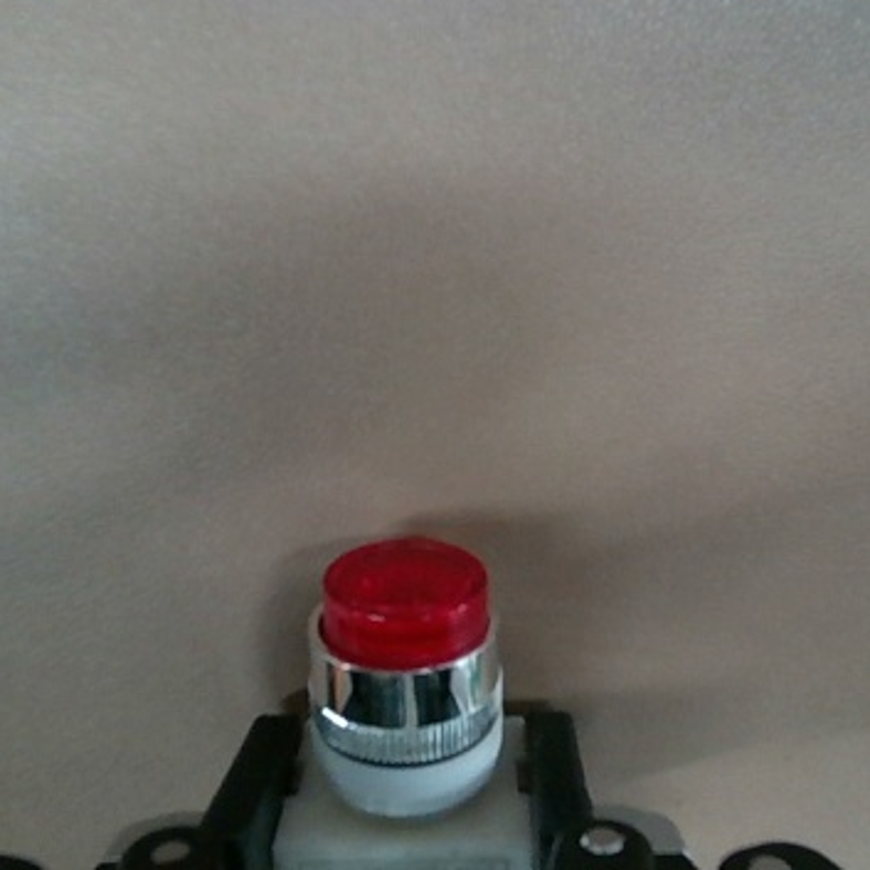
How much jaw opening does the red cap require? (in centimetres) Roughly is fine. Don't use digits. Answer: two centimetres
